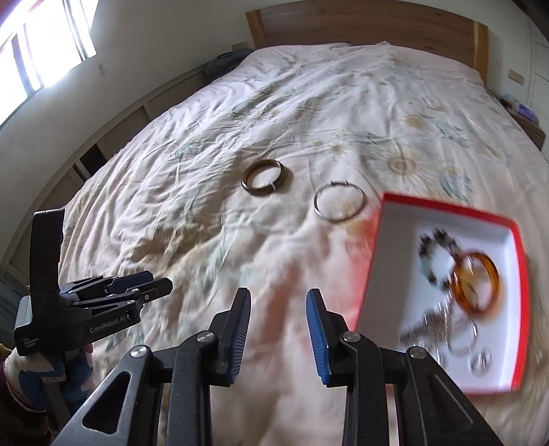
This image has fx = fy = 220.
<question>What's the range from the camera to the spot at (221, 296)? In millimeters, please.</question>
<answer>Roughly 252 mm</answer>
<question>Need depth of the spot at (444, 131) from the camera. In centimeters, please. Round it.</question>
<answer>Roughly 37 cm</answer>
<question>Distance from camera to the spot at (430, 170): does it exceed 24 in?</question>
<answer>Nope</answer>
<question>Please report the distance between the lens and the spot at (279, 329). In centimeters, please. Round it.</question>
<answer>Roughly 22 cm</answer>
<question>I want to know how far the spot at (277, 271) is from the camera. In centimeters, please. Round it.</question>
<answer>Roughly 25 cm</answer>
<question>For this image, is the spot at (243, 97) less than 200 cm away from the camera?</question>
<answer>Yep</answer>
